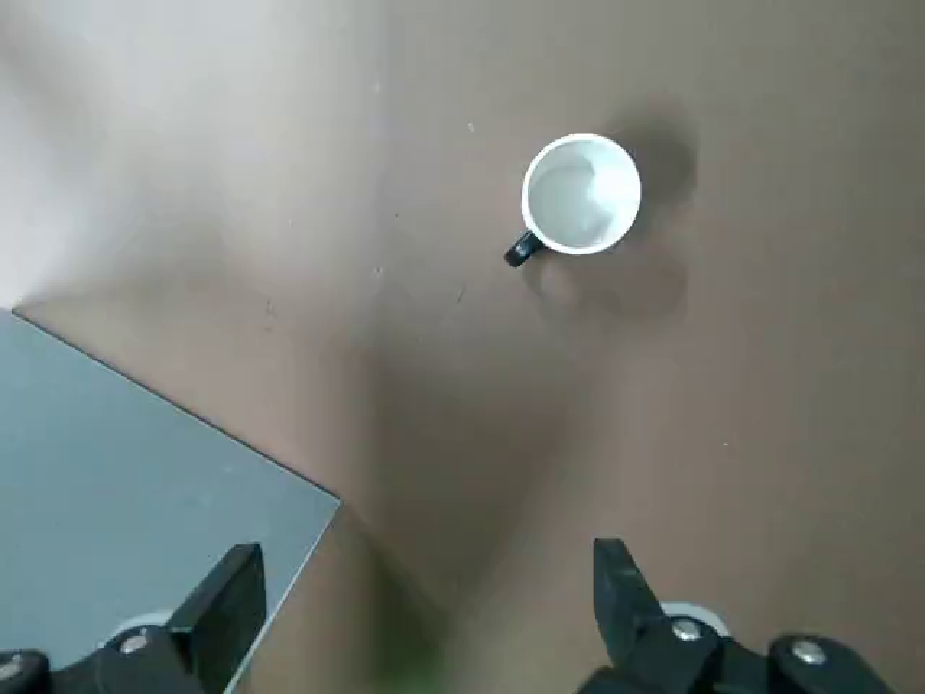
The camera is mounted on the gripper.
1. What's the distance from my viewpoint to the mug located at (x=583, y=197) (inches)? Just the number.
20.8
2. Relative to where the hand is now, is the mug located at (x=583, y=197) left or right?
right
3. Tell me whether the hand should shift up or down, as the wrist camera sees it, to point at the mug located at (x=583, y=197).
up
